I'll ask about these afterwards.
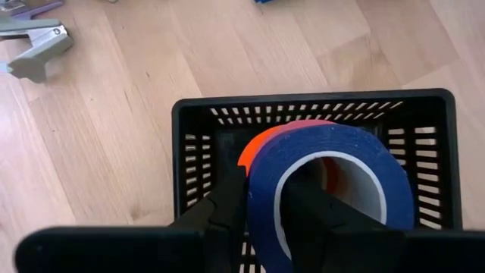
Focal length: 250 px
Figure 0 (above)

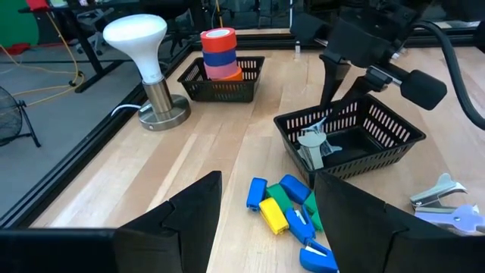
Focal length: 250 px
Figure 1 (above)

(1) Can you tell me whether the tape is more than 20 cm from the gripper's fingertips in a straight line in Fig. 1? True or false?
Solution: true
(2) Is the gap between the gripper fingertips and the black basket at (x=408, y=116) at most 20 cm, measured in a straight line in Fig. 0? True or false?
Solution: true
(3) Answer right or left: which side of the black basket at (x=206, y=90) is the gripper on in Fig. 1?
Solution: right
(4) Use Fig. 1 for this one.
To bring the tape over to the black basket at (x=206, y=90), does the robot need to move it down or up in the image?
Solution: down
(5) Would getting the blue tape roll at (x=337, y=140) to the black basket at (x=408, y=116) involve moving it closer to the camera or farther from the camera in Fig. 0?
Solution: farther
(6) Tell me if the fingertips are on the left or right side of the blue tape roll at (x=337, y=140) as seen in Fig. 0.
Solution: left
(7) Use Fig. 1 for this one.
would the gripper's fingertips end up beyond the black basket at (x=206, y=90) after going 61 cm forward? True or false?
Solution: true
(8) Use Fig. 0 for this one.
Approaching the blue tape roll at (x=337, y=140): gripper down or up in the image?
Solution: up
